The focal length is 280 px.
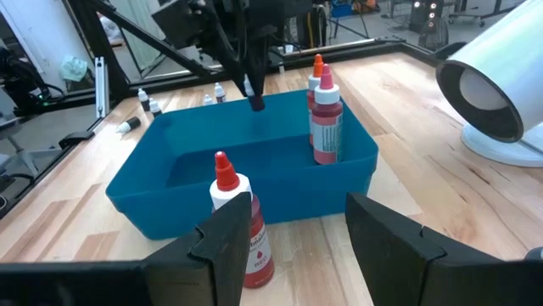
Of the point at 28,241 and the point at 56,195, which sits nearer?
the point at 28,241

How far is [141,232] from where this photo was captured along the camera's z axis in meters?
0.299

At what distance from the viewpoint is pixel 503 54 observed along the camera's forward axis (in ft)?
0.806

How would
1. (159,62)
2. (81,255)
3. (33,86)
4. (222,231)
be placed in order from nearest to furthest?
(222,231) → (81,255) → (33,86) → (159,62)

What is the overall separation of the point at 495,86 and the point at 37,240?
50.1 cm

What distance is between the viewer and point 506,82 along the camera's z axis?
0.240 m

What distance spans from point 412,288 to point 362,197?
3.9 centimetres

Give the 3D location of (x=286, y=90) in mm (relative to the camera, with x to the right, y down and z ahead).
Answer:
(34, -138, 599)

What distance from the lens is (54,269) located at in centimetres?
3.6

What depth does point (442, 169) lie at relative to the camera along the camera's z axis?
312mm

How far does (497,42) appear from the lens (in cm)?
25.2

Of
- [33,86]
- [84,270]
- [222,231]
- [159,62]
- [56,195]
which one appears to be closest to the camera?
[84,270]

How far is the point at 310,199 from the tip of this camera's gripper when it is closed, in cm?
16.1

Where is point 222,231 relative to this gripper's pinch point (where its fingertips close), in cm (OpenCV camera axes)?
(-2.3, 0.2, -3.6)

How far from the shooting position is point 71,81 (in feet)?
10.072

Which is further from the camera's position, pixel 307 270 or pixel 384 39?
pixel 384 39

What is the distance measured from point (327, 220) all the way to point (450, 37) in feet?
11.167

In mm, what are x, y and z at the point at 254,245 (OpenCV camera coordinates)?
(-12, 66, 200)

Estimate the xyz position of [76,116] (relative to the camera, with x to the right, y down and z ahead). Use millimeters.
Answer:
(-472, -93, 666)

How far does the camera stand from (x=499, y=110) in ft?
0.938

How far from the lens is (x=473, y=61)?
0.843 ft

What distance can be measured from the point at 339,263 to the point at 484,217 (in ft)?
0.467

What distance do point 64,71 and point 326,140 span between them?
3.673 metres

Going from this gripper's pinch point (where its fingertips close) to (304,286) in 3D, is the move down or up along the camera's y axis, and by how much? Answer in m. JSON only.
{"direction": "down", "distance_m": 0.087}

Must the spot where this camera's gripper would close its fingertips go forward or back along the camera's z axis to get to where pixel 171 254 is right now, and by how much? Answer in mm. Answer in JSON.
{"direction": "back", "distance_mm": 48}

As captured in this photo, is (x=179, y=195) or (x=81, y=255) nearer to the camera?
(x=179, y=195)
